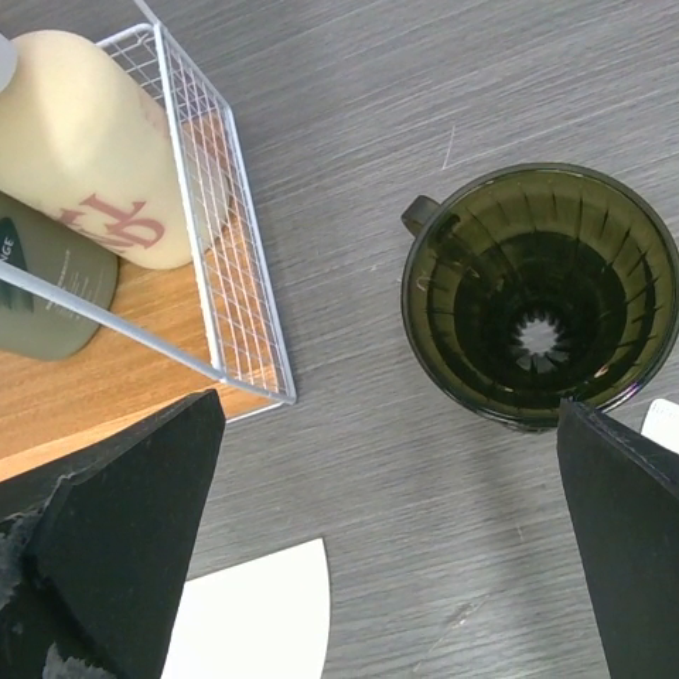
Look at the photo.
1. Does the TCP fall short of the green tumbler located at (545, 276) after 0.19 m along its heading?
No
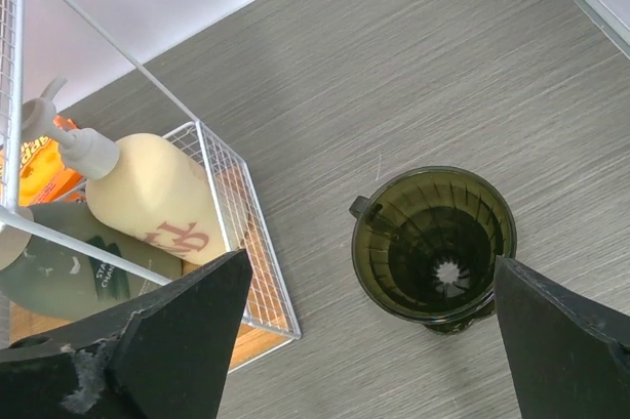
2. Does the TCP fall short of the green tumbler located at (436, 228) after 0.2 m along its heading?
No
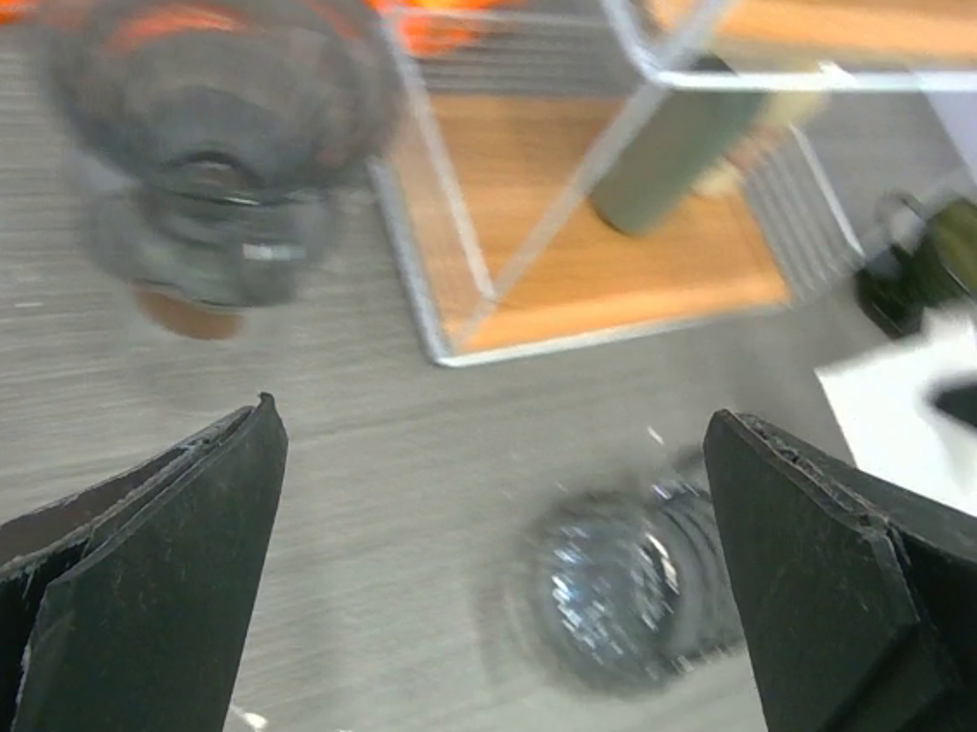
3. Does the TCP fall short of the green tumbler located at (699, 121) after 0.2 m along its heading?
Yes
